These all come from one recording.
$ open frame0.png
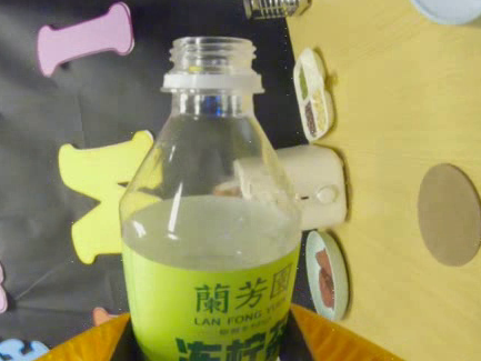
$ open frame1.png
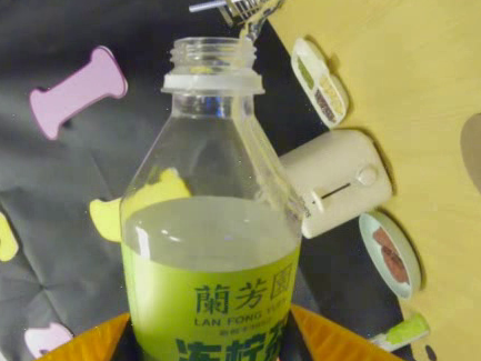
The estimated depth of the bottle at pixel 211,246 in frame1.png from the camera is 99 millimeters.
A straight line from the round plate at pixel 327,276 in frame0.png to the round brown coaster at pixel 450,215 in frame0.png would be 429 millimeters long.
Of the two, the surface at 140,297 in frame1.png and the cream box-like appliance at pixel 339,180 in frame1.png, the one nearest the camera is the surface at 140,297 in frame1.png.
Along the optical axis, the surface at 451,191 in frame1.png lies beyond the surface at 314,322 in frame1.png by 308 millimeters.
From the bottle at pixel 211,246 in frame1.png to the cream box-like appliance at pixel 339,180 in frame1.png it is 510 millimeters.
